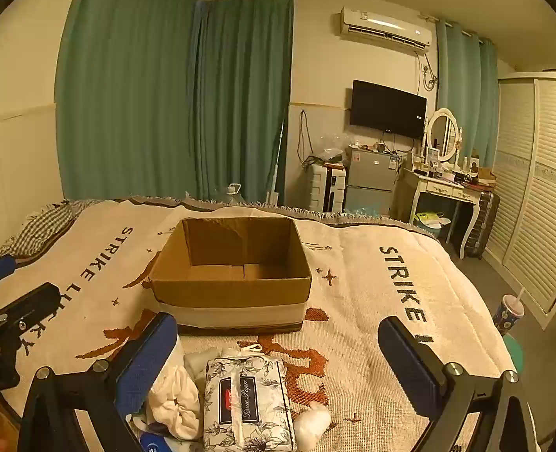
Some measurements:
<question>depth of the point at [147, 175]
[cm]</question>
<answer>151.8</answer>
<question>Between the point at [166, 127] and the point at [101, 265], which is nearer the lens?</question>
<answer>point at [101, 265]</answer>
<question>Given 20 centimetres, is the point at [331, 287] nearer the camera than that?</question>
<answer>No.</answer>
<question>I'm trying to figure out how much farther back the point at [290, 303] is than the point at [177, 417]. Any idea, in cm?</question>
<answer>14.9</answer>
<question>Estimate the distance from the camera to the point at [273, 203]. [cm]</question>
<answer>226.1</answer>
